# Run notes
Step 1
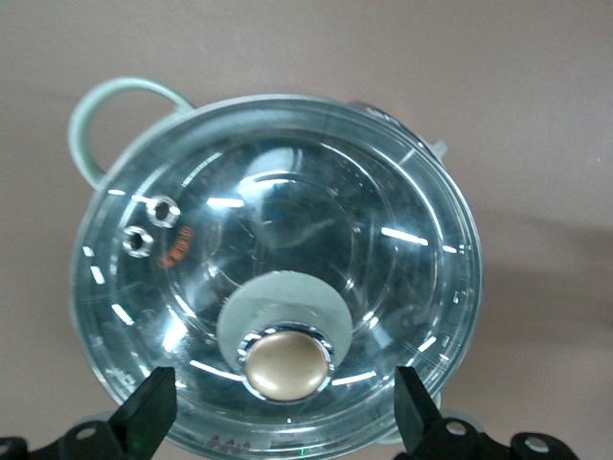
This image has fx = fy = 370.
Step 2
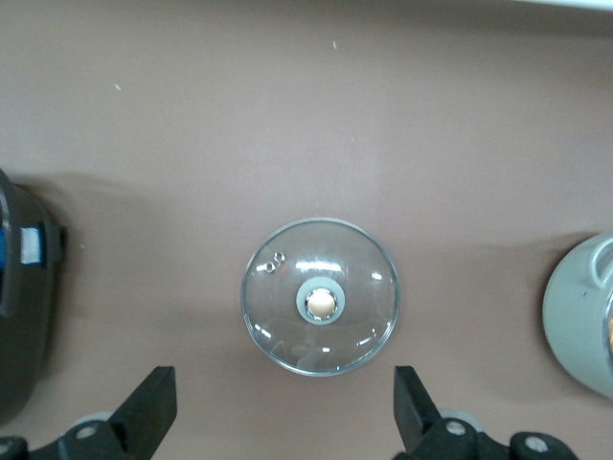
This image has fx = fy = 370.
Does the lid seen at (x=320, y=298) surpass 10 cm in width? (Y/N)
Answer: Y.
